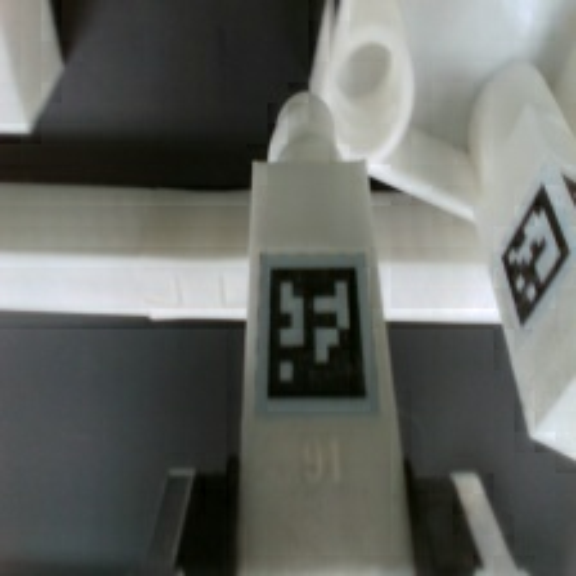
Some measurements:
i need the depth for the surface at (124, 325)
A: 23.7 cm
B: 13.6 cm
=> A
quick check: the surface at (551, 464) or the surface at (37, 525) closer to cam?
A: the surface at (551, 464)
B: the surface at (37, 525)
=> A
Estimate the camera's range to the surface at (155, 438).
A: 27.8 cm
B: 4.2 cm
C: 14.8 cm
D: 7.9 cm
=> A
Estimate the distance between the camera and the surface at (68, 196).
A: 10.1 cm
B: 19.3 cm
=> B
